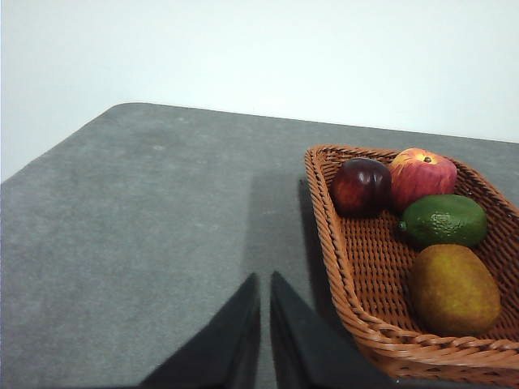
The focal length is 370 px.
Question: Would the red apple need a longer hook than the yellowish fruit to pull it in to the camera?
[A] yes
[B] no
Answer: A

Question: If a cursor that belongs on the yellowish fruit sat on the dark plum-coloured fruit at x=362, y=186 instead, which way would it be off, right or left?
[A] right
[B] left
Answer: B

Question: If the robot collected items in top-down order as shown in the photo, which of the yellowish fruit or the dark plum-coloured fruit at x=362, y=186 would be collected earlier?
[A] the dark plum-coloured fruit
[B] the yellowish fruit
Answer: A

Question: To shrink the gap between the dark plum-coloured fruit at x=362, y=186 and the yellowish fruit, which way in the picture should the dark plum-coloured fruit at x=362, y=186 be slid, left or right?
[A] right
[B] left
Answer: A

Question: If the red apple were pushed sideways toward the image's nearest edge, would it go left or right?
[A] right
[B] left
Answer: A

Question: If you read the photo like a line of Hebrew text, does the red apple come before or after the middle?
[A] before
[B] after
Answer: A

